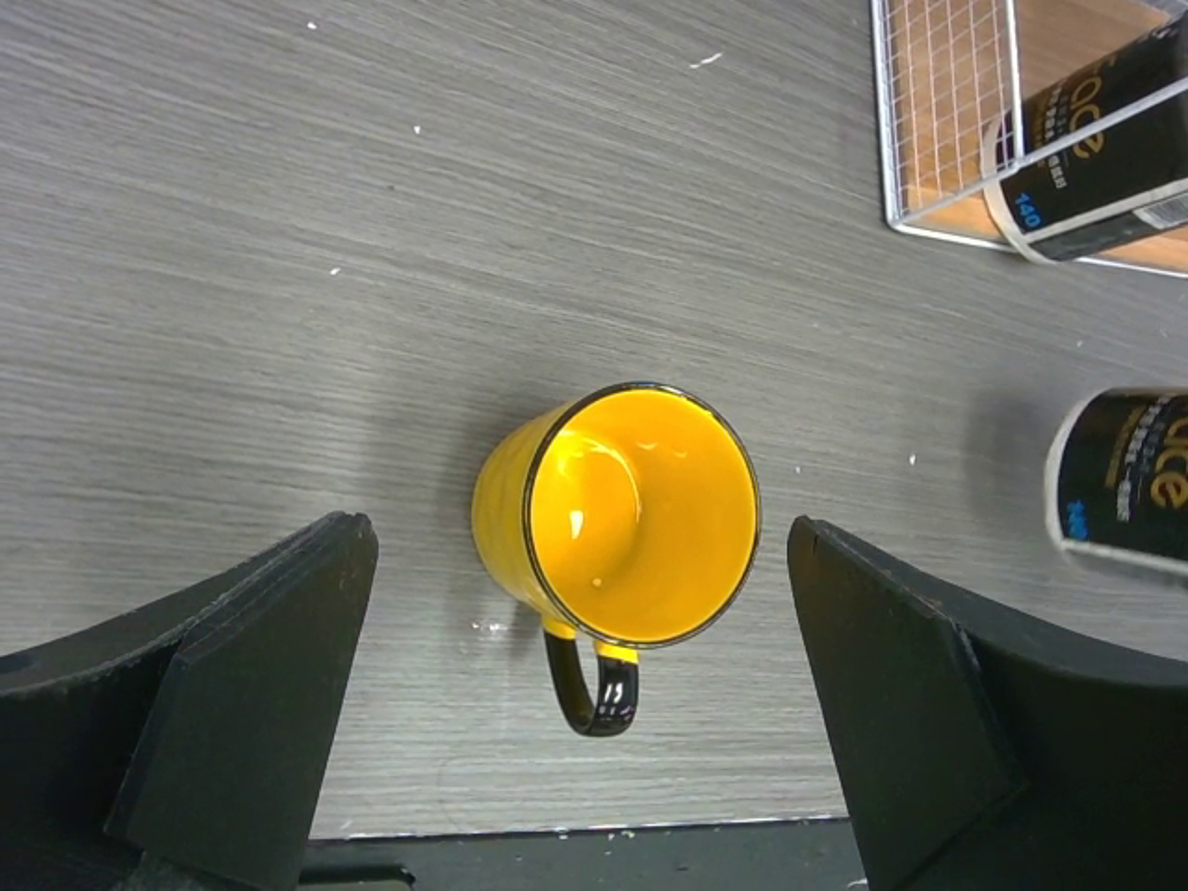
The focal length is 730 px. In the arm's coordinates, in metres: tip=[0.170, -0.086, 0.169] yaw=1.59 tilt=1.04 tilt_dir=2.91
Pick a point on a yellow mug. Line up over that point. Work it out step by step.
Yellow mug: at (617, 505)
Spot straight below the gripper: (425, 536)
Error right in the image ~ 0.081 m
Error up in the image ~ 0.013 m
Image right, in the arm's axes = (cos(yaw), sin(yaw)) = (cos(1.59), sin(1.59)) = (-0.019, 1.000)
Image up, in the arm's axes = (-sin(yaw), cos(yaw)) = (-1.000, -0.019)
Move = error right * image right + error up * image up = 0.081 * (-0.019, 1.000) + 0.013 * (-1.000, -0.019) = (-0.015, 0.081) m
Goal = tip + move = (0.170, -0.086) + (-0.015, 0.081) = (0.155, -0.005) m
Length of the move = sqrt((-0.015)**2 + 0.081**2) = 0.082 m
Already lined up (within 0.02 m)? 0.082 >= 0.02, so no
